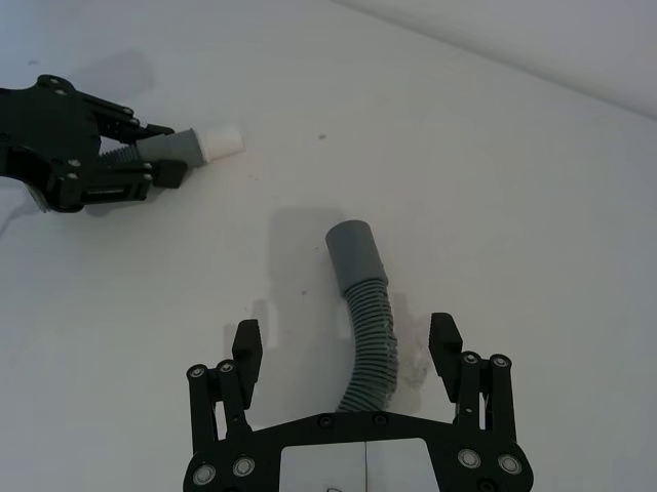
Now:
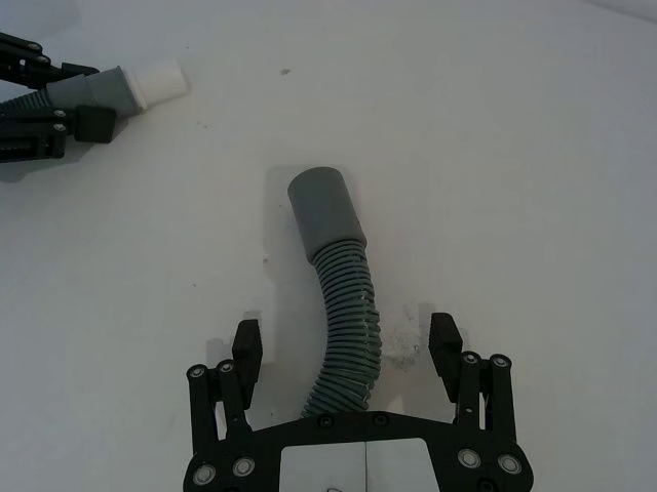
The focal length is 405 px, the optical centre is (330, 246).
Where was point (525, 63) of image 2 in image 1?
[521, 139]
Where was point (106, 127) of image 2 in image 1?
[178, 176]
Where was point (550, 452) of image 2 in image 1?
[534, 464]
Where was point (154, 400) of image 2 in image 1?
hidden
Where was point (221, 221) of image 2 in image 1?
[268, 258]
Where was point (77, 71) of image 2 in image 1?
[159, 131]
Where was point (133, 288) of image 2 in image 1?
[194, 310]
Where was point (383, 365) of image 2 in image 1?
[399, 382]
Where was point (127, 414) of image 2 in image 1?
[187, 413]
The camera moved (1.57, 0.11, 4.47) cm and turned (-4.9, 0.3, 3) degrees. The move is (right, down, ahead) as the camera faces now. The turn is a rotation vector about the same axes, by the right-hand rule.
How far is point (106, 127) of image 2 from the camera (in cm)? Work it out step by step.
In image 1: (178, 176)
Lens distortion: small
With the camera's turn undone = (178, 176) rotated by (4.9, -0.3, -3) degrees = (168, 148)
Shift in x = 168 - 106 = 62 px
Pixels from centre = 168 - 330 = -162 px
Depth = (focal length * move right - pixels from centre * move ahead) / shift = (405 * 1.57 - (-162) * 4.47) / 62 = (635.85 - (-724.14)) / 62 = 1359.99 / 62 = 21.9 cm
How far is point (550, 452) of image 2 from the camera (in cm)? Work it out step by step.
In image 1: (534, 464)
Lens distortion: small
With the camera's turn undone = (534, 464) rotated by (4.9, -0.3, -3) degrees = (533, 410)
Shift in y = 410 - 452 = -42 px
Pixels from centre = 410 - 246 = 164 px
Depth = (focal length * move down - pixels from centre * move ahead) / shift = (405 * 0.11 - 164 * 4.47) / (-42) = (44.55 - 733.08) / (-42) = -688.53 / (-42) = 16.4 cm
